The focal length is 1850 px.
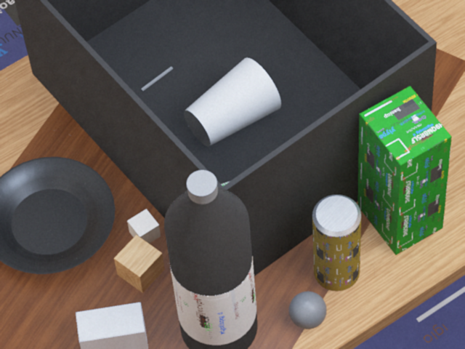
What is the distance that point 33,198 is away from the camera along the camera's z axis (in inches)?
86.58

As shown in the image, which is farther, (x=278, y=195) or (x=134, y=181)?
(x=134, y=181)

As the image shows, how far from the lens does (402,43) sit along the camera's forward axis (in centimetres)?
208.5

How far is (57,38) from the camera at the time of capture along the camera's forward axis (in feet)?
6.93

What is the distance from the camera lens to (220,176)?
2.20 metres

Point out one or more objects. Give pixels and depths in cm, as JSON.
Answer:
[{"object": "cup", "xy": [233, 103], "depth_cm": 218.1}]

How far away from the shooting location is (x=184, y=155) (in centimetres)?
197.0

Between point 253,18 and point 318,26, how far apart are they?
10.6 centimetres

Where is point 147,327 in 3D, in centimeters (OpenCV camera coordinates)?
(-9.7, 17.4, 210.6)

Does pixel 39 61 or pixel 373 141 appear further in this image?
pixel 39 61

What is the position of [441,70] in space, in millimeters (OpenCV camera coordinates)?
(256, -128, 2272)

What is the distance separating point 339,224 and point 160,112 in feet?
1.13

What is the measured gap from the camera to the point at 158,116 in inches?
88.69

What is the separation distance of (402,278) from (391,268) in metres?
0.02

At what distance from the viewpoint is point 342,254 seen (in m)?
2.04

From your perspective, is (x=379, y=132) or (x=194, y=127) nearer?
(x=379, y=132)

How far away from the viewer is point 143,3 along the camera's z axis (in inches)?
92.19

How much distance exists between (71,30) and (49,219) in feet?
0.82
